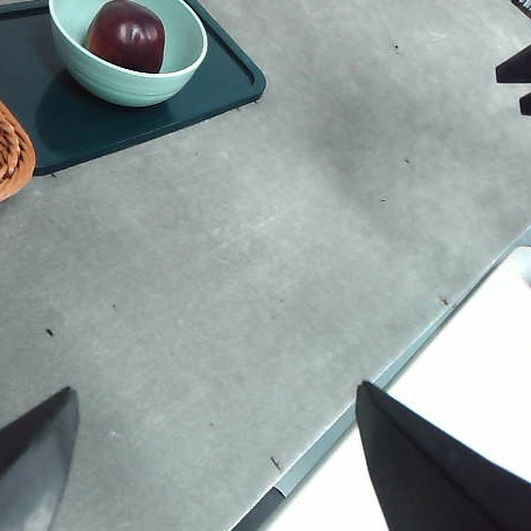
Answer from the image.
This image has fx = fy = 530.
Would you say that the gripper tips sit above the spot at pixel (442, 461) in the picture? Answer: yes
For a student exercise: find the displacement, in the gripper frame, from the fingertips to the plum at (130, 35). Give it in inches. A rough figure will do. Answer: 3 in left, 4 in up, 13 in forward
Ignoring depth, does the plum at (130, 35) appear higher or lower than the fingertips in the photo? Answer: higher
